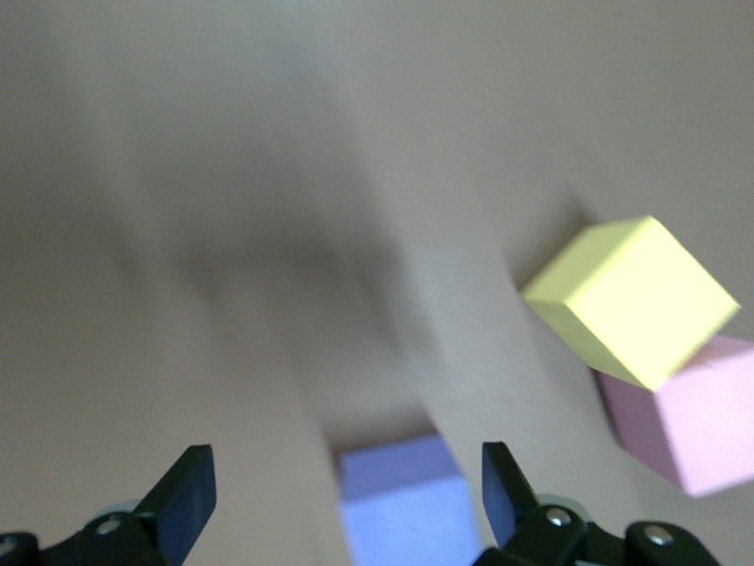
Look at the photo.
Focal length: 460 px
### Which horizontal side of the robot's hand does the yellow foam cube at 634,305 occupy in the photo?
right

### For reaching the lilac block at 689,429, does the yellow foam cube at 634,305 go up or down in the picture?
down

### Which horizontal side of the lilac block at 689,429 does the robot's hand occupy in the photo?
left

